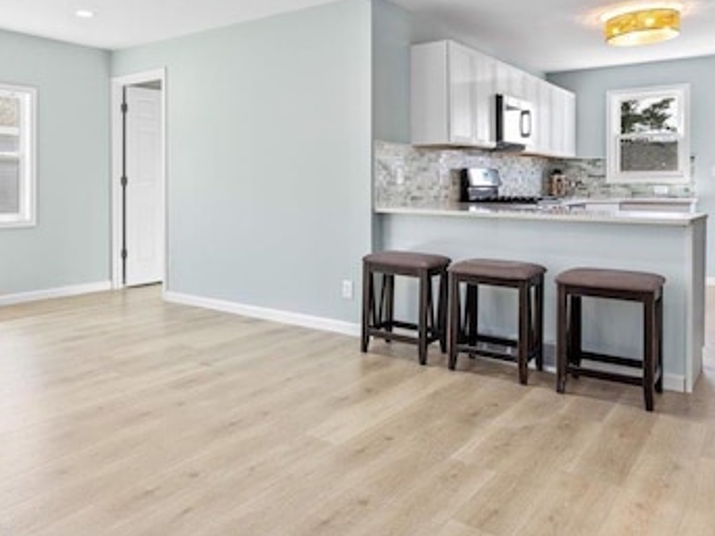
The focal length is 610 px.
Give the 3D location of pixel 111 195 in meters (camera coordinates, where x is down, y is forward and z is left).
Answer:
(-0.78, 6.12, 2.61)

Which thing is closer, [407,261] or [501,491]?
[501,491]

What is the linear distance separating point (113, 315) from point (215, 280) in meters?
0.92

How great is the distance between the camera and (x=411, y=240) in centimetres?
448

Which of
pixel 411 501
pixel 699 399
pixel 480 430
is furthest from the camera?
pixel 699 399

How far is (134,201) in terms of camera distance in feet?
20.8

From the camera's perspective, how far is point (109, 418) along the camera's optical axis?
289cm

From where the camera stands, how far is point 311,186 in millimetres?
4713

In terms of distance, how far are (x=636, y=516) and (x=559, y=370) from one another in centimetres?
124

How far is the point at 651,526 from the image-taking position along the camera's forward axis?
223 centimetres

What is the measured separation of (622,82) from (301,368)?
19.5 ft

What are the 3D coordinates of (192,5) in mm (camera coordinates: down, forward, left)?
(-2025, 4377, 1271)

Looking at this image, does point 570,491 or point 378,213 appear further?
point 378,213

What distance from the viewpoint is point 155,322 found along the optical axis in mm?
4836

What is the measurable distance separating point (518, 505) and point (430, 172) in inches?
139

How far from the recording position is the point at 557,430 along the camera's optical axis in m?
3.00

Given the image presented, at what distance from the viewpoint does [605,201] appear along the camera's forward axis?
7.54 metres

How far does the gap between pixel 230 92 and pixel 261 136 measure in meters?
0.54

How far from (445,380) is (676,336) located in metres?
1.27

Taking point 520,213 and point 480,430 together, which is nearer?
point 480,430

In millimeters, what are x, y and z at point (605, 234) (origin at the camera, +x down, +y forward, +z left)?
(-220, 3792, -1427)

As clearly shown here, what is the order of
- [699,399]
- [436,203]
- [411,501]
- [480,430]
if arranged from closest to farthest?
[411,501]
[480,430]
[699,399]
[436,203]

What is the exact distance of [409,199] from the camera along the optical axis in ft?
16.4
